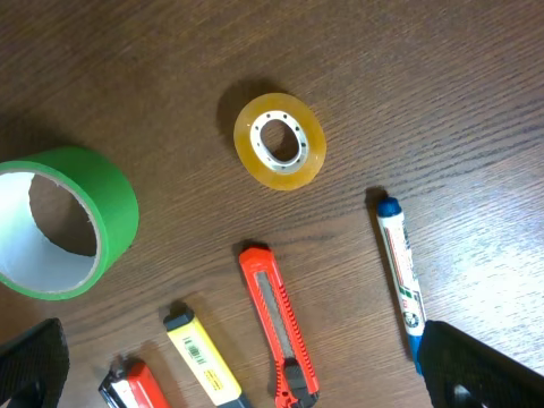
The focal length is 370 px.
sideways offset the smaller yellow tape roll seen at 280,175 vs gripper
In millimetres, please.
20 millimeters to the right

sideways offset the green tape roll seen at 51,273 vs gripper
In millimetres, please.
131 millimeters to the left

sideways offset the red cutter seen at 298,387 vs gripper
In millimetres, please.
39 millimeters to the right

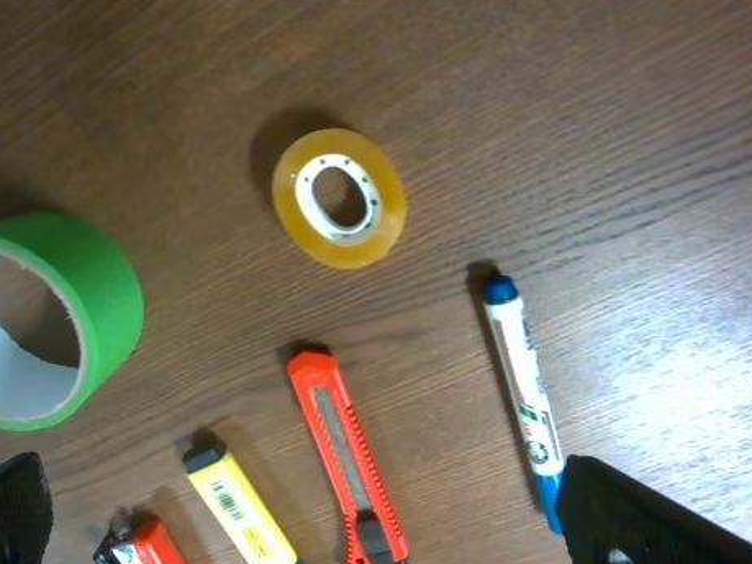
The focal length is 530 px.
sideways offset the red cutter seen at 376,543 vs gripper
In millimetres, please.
35 millimeters to the right

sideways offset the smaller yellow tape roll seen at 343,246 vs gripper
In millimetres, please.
14 millimeters to the right

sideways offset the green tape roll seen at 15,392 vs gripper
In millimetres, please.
139 millimeters to the left

